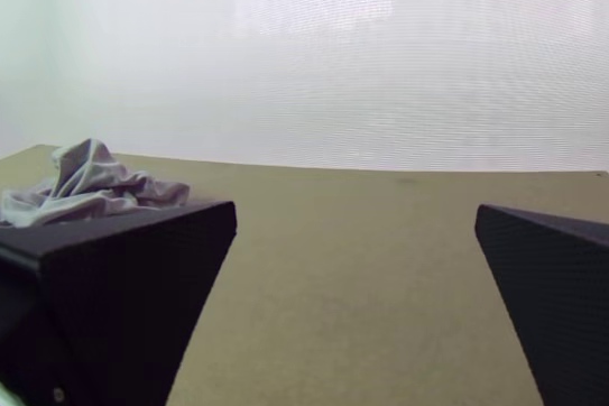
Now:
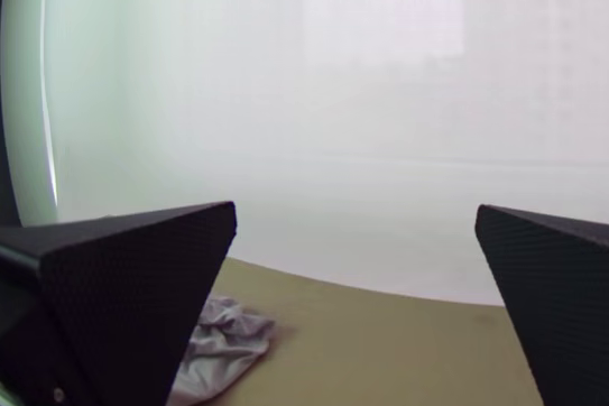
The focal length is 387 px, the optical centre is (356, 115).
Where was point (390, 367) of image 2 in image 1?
[306, 219]
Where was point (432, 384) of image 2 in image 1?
[350, 231]
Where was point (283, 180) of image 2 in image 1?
[199, 66]
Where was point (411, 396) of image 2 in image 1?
[327, 242]
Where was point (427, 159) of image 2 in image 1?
[335, 26]
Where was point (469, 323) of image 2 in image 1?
[388, 184]
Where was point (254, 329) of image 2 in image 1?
[165, 192]
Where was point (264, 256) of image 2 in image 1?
[185, 153]
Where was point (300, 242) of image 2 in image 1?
[217, 130]
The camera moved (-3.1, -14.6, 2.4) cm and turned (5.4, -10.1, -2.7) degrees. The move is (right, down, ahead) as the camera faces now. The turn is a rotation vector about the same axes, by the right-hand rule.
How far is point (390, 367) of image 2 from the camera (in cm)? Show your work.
Match in image 1: (306, 219)
Lens distortion: too large to triangulate
Depth by eye ~ 39.1 cm
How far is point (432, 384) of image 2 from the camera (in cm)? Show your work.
Match in image 1: (350, 231)
Lens distortion: too large to triangulate
Depth by eye ~ 35.6 cm
